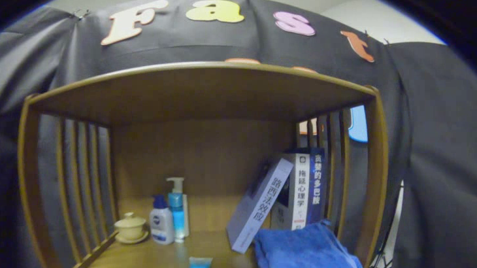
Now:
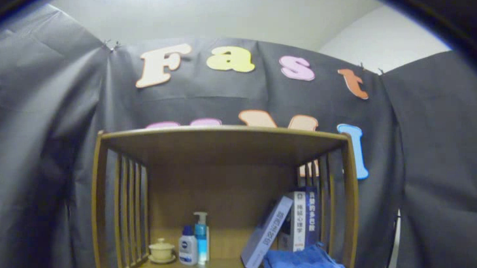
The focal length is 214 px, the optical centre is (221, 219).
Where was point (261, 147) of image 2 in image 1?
[252, 96]
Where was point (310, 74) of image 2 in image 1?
[309, 30]
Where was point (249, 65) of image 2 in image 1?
[238, 16]
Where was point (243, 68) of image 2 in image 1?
[230, 19]
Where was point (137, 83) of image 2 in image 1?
[103, 41]
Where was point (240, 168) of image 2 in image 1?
[225, 123]
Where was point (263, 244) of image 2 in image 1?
[254, 219]
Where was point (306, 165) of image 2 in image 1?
[308, 121]
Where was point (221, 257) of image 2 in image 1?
[202, 231]
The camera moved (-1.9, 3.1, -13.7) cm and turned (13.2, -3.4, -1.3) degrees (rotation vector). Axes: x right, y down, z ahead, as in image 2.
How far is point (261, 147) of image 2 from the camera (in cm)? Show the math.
Same point in image 1: (252, 96)
Lens distortion: too large to triangulate
Depth by eye ≈ 50.5 cm
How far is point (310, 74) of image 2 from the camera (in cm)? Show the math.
Same point in image 1: (309, 30)
Lens distortion: too large to triangulate
Depth by eye ≈ 79.6 cm
